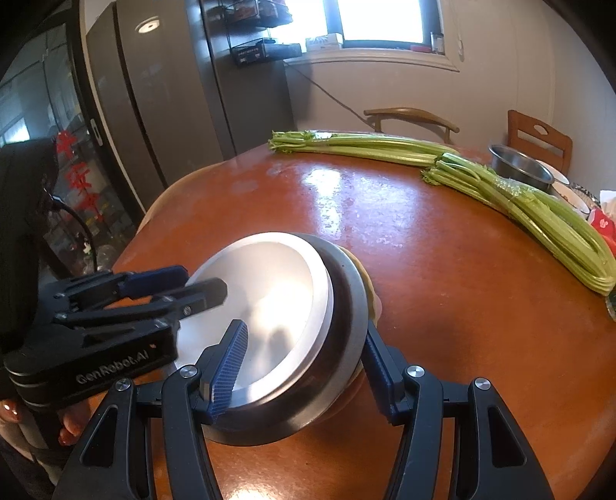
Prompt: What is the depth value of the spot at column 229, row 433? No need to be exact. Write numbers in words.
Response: nine centimetres

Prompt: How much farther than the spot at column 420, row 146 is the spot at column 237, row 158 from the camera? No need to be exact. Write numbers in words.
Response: sixteen centimetres

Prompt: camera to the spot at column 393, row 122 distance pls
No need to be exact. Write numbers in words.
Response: one hundred three centimetres

